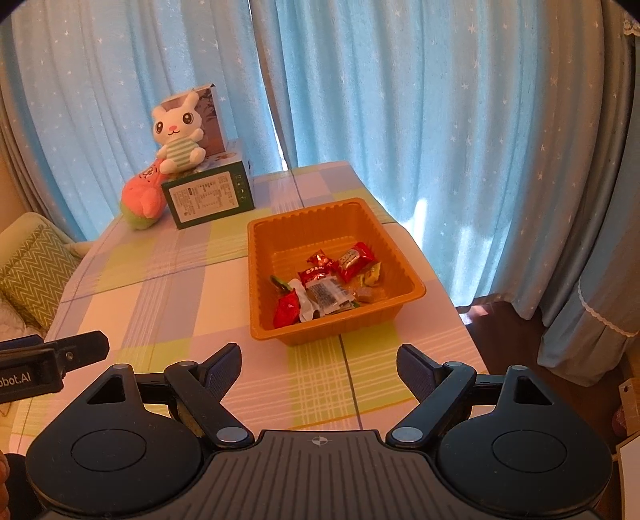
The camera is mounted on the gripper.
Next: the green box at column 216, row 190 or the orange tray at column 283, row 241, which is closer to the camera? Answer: The orange tray
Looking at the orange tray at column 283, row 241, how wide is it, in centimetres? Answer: 21.3 centimetres
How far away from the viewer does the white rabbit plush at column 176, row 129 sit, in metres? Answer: 0.565 metres
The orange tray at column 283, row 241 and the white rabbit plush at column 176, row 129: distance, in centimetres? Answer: 37.1 centimetres
